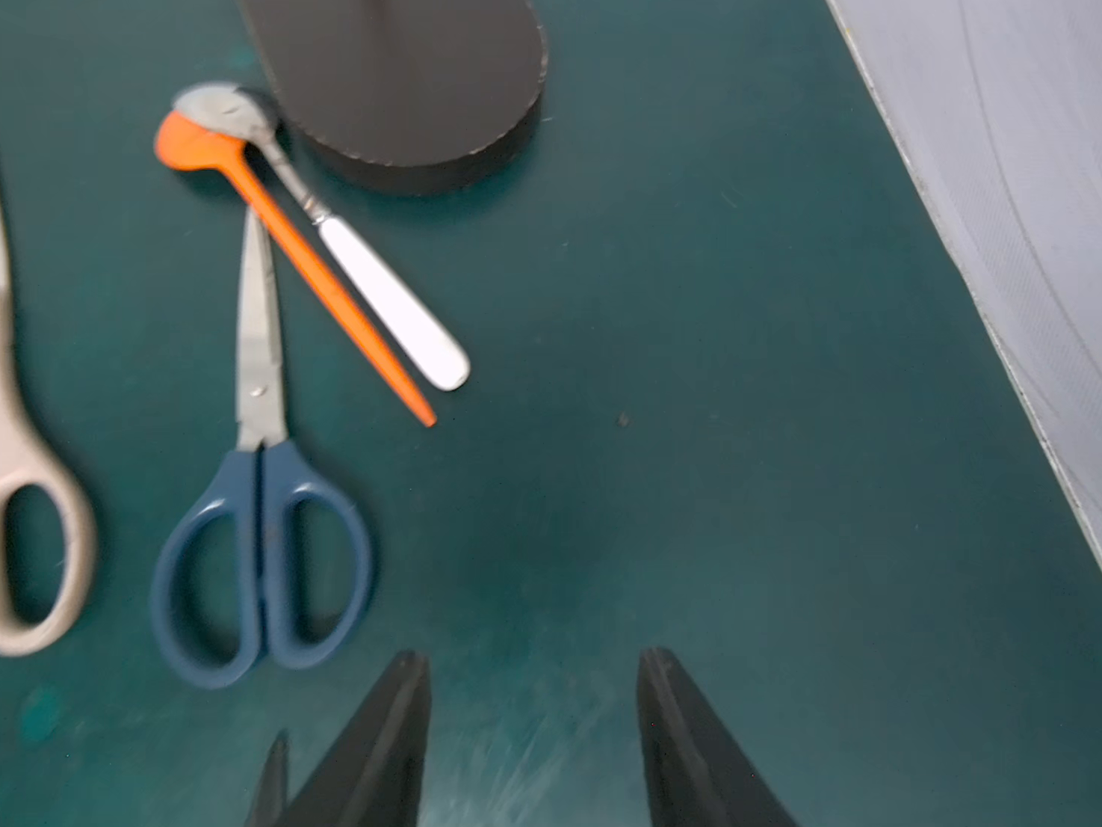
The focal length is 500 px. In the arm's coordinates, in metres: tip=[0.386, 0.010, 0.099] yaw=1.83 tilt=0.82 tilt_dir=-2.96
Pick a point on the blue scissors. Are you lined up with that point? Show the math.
Blue scissors: pixel (259, 505)
Spot straight below the gripper: (499, 653)
Error right in the picture: about -0.088 m
Error up in the picture: about 0.046 m
Picture right, in the arm's axes = (cos(yaw), sin(yaw)) = (cos(1.83), sin(1.83)) = (-0.256, 0.967)
Picture up, in the arm's axes = (-sin(yaw), cos(yaw)) = (-0.967, -0.256)
Move = error right * picture right + error up * picture up = -0.088 * (-0.256, 0.967) + 0.046 * (-0.967, -0.256) = (-0.022, -0.097) m
Target = tip + move = (0.386, 0.010) + (-0.022, -0.097) = (0.364, -0.087) m
Distance to move = sqrt((-0.022)^2 + (-0.097)^2) = 0.099 m
Lined up (within 0.02 m)? 0.099 >= 0.02, so no
